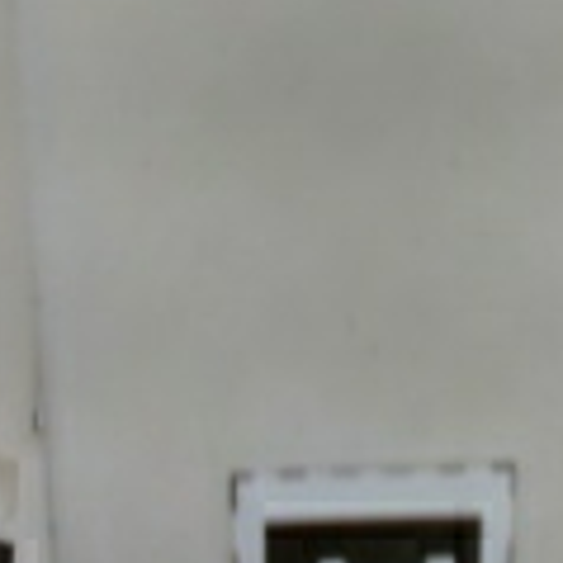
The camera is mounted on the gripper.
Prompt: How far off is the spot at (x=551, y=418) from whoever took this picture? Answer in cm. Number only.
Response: 6.3

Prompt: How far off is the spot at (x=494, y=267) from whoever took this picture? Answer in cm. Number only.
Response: 6.1

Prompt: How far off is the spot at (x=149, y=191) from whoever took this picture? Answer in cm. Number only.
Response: 6.0

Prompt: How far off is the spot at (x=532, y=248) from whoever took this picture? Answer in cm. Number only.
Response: 6.0

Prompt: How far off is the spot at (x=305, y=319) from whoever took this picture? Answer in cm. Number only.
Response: 6.2

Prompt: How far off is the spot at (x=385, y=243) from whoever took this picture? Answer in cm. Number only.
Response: 6.0

